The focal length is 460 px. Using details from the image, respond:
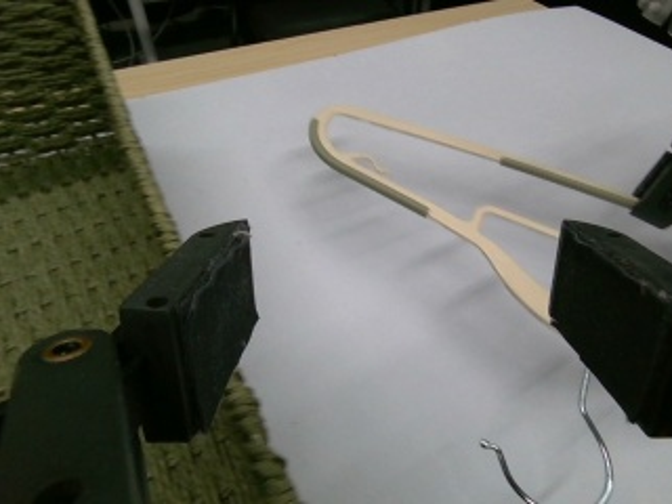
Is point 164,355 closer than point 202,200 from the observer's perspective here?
Yes

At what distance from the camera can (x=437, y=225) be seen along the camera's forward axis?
0.323 meters

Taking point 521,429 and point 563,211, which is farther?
point 563,211

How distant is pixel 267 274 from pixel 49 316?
0.397 feet

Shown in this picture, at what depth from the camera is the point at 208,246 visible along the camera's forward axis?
0.094 meters

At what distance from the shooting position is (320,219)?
32.5 cm

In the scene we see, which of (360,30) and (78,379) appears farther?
(360,30)

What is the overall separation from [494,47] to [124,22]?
5.726ft

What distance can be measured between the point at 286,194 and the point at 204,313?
26.7 cm

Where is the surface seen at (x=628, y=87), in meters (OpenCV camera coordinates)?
(0.322, -0.181, 0.471)

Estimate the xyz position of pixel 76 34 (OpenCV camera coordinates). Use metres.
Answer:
(-0.169, -0.143, 0.314)

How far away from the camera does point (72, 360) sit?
0.229ft

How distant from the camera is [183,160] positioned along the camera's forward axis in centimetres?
36.3

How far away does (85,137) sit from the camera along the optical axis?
0.360 m

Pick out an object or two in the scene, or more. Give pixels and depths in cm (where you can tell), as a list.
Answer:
- hook (607, 467): 21.4 cm
- basket (26, 211): 32.1 cm
- hanger (460, 225)

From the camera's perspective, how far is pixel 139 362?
7.3cm

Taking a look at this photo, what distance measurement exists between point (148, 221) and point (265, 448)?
24.6 centimetres

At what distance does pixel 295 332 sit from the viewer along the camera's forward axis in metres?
0.263
